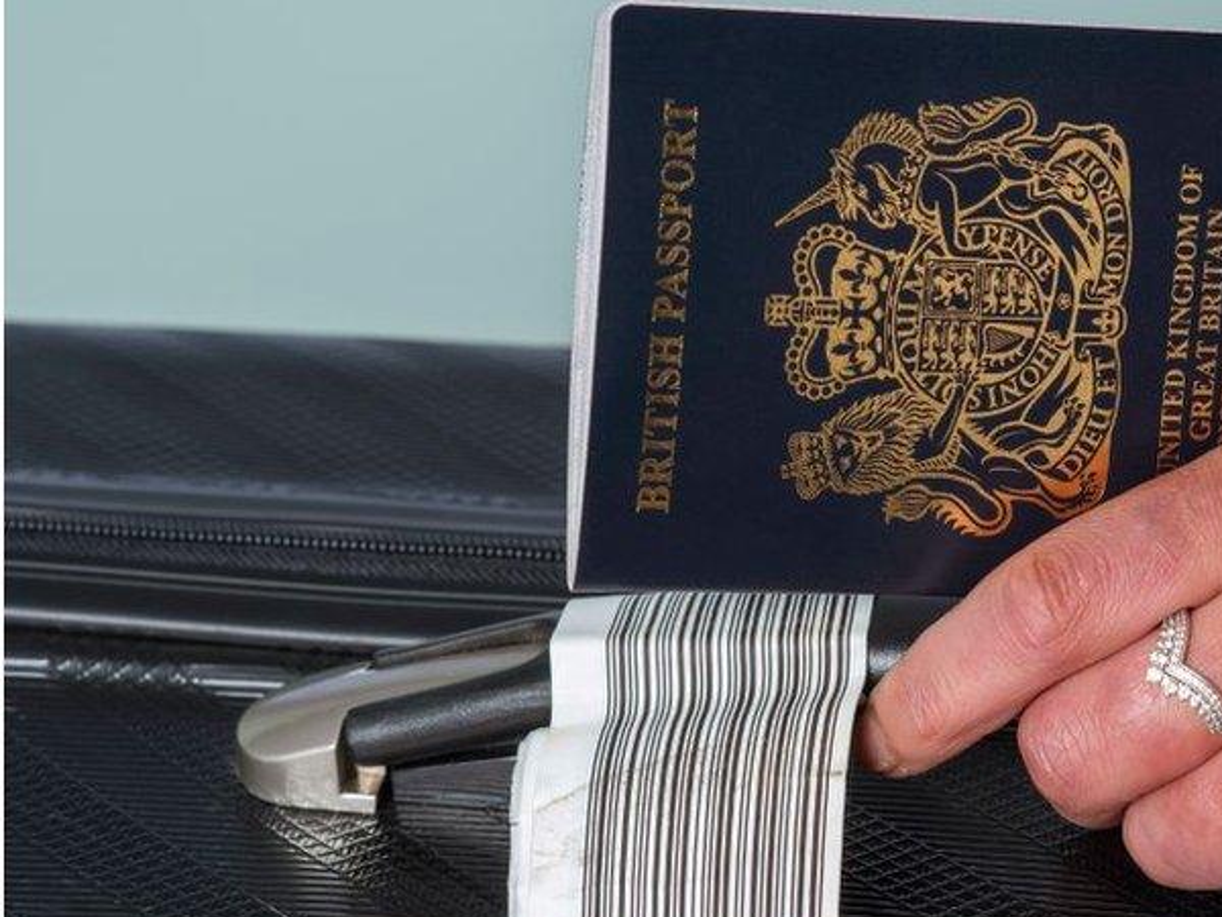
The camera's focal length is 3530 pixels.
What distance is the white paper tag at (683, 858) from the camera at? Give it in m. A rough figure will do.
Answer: ~0.51 m
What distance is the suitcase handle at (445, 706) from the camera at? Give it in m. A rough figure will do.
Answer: ~0.55 m
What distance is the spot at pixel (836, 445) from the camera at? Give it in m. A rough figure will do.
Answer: ~0.53 m
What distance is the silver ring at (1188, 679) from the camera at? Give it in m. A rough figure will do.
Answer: ~0.54 m
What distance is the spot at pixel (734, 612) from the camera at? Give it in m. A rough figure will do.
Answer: ~0.55 m
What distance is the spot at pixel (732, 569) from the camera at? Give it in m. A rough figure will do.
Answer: ~0.54 m
